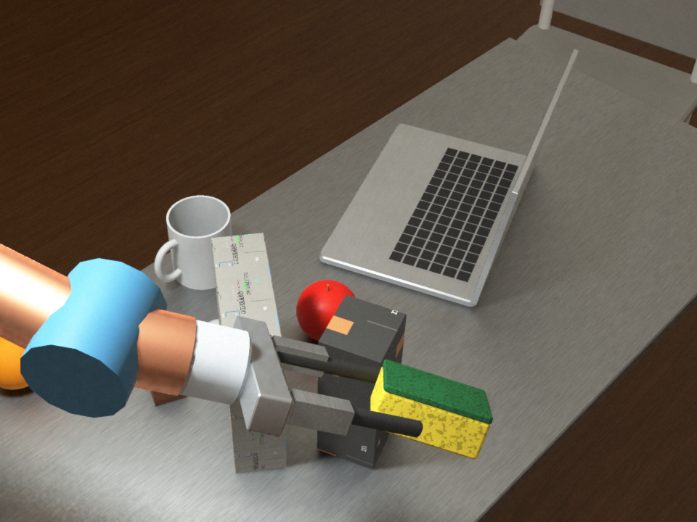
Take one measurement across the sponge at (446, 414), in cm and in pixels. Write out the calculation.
Physical size ≈ 10.1 cm
Endpoints: (373, 391), (488, 428)
Apparent size = √((488 - 373)² + (428 - 391)²) = 121 px
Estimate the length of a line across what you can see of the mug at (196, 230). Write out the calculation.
Physical size ≈ 12.1 cm
Endpoints: (183, 285), (206, 195)
Apparent size = √((206 - 183)² + (285 - 195)²) = 93 px
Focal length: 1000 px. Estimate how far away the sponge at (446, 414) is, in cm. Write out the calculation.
Depth = focal length · physical size / apparent size = 1000 · 10.1 / 121 = 83.5 cm
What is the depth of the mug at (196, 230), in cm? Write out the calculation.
Depth = focal length · physical size / apparent size = 1000 · 12.1 / 93 = 130.1 cm
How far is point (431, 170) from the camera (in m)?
1.490
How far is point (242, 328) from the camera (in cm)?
84.5
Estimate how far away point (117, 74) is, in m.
3.005
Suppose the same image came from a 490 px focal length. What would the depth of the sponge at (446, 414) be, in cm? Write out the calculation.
Depth = focal length · physical size / apparent size = 490 · 10.1 / 121 = 40.9 cm
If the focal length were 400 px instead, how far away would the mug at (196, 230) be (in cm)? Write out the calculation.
Depth = focal length · physical size / apparent size = 400 · 12.1 / 93 = 52.0 cm
